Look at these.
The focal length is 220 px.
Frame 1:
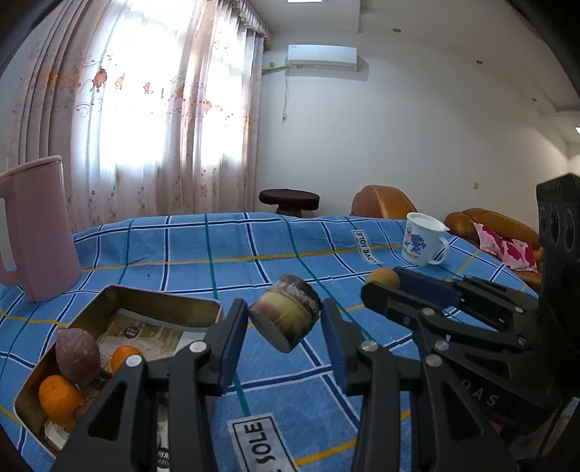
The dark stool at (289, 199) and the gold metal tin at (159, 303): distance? The vector from the dark stool at (289, 199) to the gold metal tin at (159, 303) has a length of 1912 mm.
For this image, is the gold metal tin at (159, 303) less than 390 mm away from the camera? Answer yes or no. Yes
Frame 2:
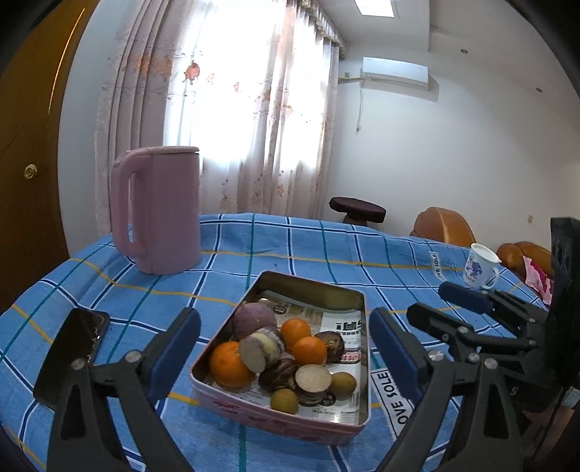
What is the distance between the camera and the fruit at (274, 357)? In camera coordinates, the fruit at (274, 357) has a depth of 170 mm.
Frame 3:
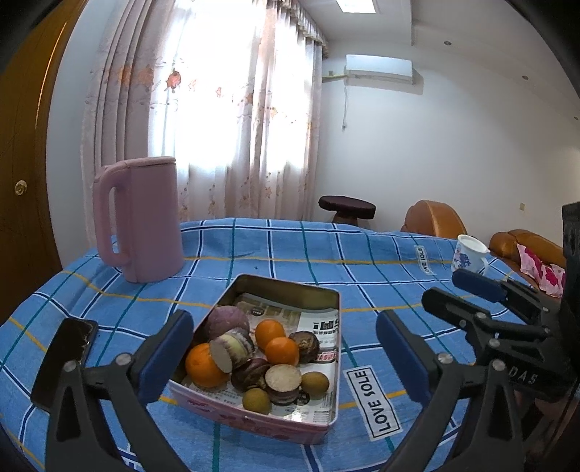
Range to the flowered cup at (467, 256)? The z-distance from the camera to the flowered cup at (467, 256) is 413 mm.
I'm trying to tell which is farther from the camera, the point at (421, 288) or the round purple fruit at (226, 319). Checking the point at (421, 288) against the round purple fruit at (226, 319), the farther from the camera turns out to be the point at (421, 288).
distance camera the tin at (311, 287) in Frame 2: The camera sees the tin at (311, 287) in Frame 2 at a depth of 310 mm.
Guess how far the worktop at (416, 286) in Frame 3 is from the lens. Along the camera's viewing axis, the worktop at (416, 286) in Frame 3 is 401 mm out.
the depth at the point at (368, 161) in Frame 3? In camera coordinates, the point at (368, 161) in Frame 3 has a depth of 2328 mm.
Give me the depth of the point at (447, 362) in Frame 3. In camera coordinates, the point at (447, 362) in Frame 3 has a depth of 59 mm.
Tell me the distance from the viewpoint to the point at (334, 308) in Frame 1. In camera coordinates, the point at (334, 308) in Frame 1 has a depth of 106 mm.
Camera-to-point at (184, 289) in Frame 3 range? Relative to the camera, the point at (184, 289) in Frame 3 sits at a depth of 335 mm.
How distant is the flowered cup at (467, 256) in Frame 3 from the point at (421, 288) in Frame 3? The estimated distance from the flowered cup at (467, 256) in Frame 3 to the point at (421, 288) in Frame 3 is 186 mm.
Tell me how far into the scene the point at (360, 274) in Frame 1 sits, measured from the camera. The camera sees the point at (360, 274) in Frame 1 at a depth of 370 mm.
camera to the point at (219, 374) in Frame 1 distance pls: The point at (219, 374) in Frame 1 has a depth from the camera of 67 mm.
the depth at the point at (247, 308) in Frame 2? The z-distance from the camera to the point at (247, 308) in Frame 2 is 218 mm.
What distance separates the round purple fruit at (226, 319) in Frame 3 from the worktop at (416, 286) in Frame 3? The distance separating the round purple fruit at (226, 319) in Frame 3 and the worktop at (416, 286) in Frame 3 is roughly 386 mm.
